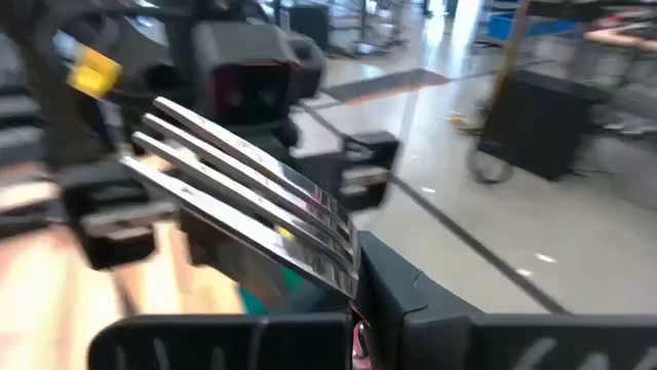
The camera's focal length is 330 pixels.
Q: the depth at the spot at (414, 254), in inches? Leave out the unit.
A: 64.6
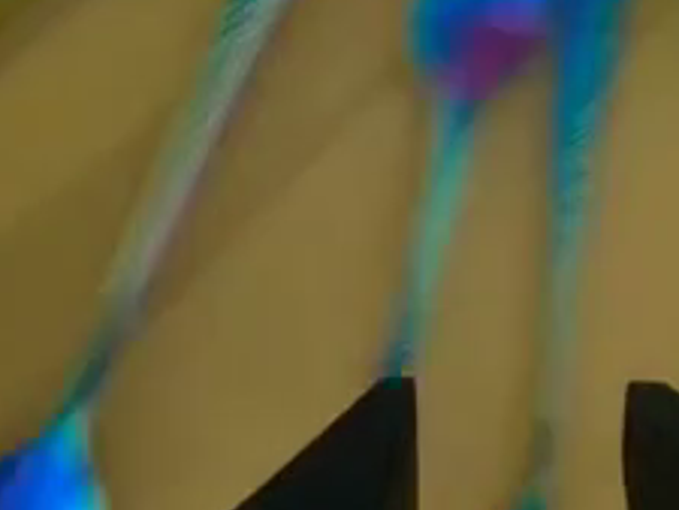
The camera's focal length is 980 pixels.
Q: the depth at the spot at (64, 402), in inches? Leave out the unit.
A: 7.0
